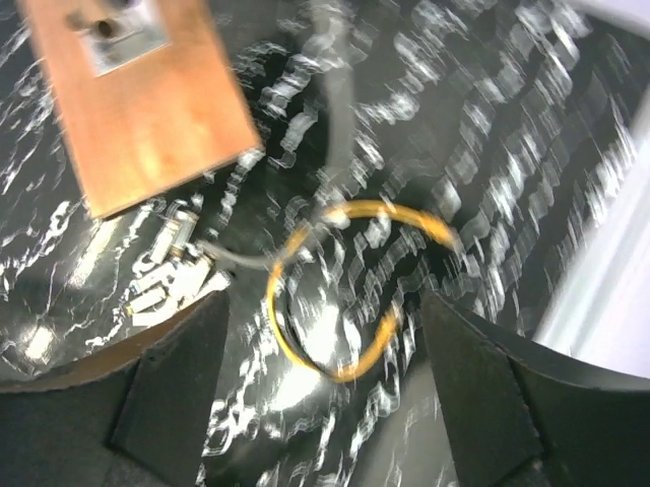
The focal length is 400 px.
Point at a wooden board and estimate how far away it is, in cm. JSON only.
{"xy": [166, 119], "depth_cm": 48.3}
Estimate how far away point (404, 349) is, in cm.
43.4
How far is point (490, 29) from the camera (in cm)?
47.2
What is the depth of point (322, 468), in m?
0.43
